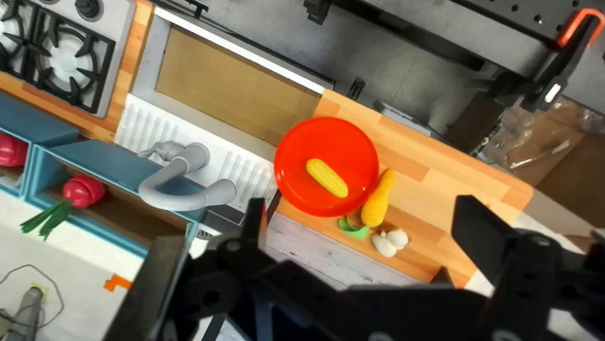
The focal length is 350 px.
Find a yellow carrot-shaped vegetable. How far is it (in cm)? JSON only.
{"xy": [378, 203], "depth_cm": 61.1}
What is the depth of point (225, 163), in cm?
65.5
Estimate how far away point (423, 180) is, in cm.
62.2
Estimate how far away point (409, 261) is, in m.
0.679
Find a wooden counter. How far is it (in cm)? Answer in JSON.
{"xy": [439, 209], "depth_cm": 63.4}
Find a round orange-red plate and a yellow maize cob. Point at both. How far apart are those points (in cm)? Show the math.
Round orange-red plate: at (326, 134), depth: about 61.1 cm
Yellow maize cob: at (327, 177), depth: about 62.0 cm
Gap in the image plane: about 7.6 cm
Depth gap = 62.0 - 61.1 = 0.9 cm
Distance = sqrt(gap in the image plane^2 + depth gap^2) = sqrt(7.6^2 + 0.9^2) = 7.7 cm
